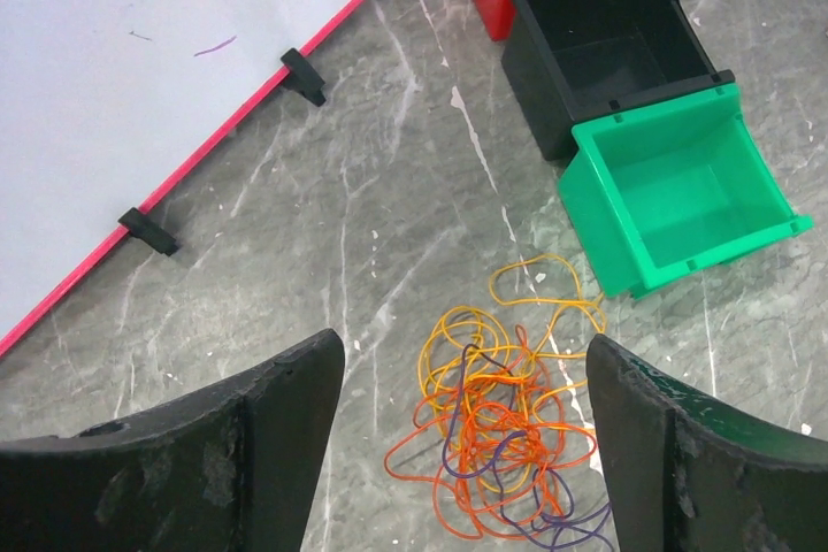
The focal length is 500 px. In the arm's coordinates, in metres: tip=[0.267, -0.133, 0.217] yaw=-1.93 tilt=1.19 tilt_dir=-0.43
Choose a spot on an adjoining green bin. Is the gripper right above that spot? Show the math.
Adjoining green bin: pixel (676, 204)
Where the gripper would land: (418, 389)
Gap right in the picture ≈ 0.209 m
Gap up in the picture ≈ 0.160 m
Picture right, in the arm's axes = (cos(yaw), sin(yaw)) = (cos(-1.93), sin(-1.93)) = (-0.352, -0.936)
Picture up, in the arm's axes = (-sin(yaw), cos(yaw)) = (0.936, -0.352)
Move = gap right × picture right + gap up × picture up = 0.209 × (-0.352, -0.936) + 0.160 × (0.936, -0.352) = (0.076, -0.252) m
New position = tip + move = (0.267, -0.133) + (0.076, -0.252) = (0.343, -0.385) m
Length of the move = √(0.076² + (-0.252)²) = 0.263 m
Lined up (within 0.02 m)? 0.263 ≥ 0.02, so no
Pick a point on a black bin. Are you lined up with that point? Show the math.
Black bin: pixel (602, 56)
Where the gripper would land: (418, 389)
Gap right in the picture ≈ 0.149 m
Gap up in the picture ≈ 0.298 m
Picture right, in the arm's axes = (cos(yaw), sin(yaw)) = (cos(-1.93), sin(-1.93)) = (-0.352, -0.936)
Picture up, in the arm's axes = (-sin(yaw), cos(yaw)) = (0.936, -0.352)
Move = gap right × picture right + gap up × picture up = 0.149 × (-0.352, -0.936) + 0.298 × (0.936, -0.352) = (0.226, -0.244) m
New position = tip + move = (0.267, -0.133) + (0.226, -0.244) = (0.493, -0.377) m
Length of the move = √(0.226² + (-0.244)²) = 0.333 m
Lined up (within 0.02 m)? 0.333 ≥ 0.02, so no
